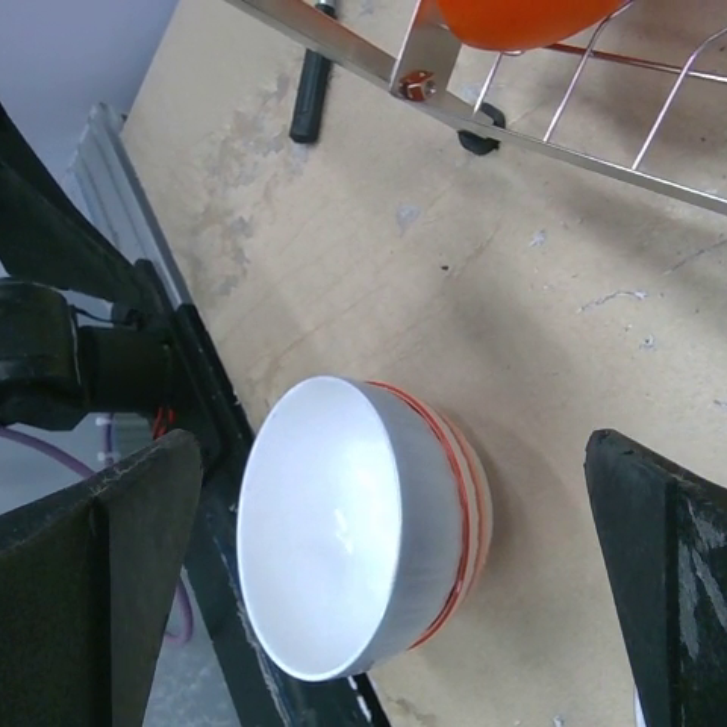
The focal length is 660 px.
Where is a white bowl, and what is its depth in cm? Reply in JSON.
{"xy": [362, 521], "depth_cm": 32.0}
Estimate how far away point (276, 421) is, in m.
0.297
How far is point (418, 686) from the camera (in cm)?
33.6
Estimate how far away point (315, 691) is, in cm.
38.0
